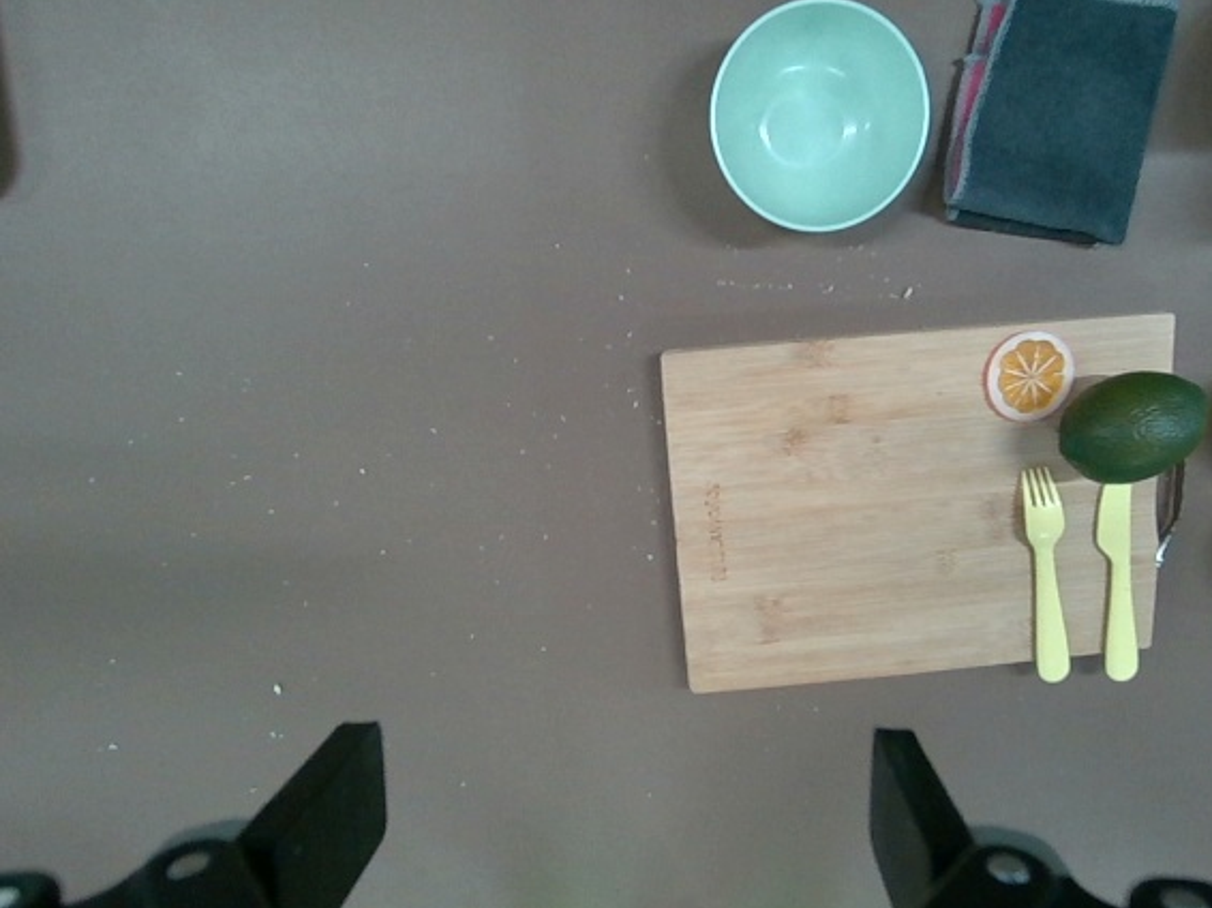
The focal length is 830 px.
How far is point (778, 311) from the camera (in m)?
0.524
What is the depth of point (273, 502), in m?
0.541
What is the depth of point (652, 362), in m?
0.529
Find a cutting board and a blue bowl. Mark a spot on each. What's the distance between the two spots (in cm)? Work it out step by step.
Cutting board: at (849, 508), depth: about 54.5 cm
Blue bowl: at (821, 91), depth: about 47.9 cm
Gap in the image plane: about 24.9 cm
Depth gap = 54.5 - 47.9 = 6.6 cm
Straight-line distance = sqrt(gap in the image plane^2 + depth gap^2) = sqrt(24.9^2 + 6.6^2) = 25.8 cm
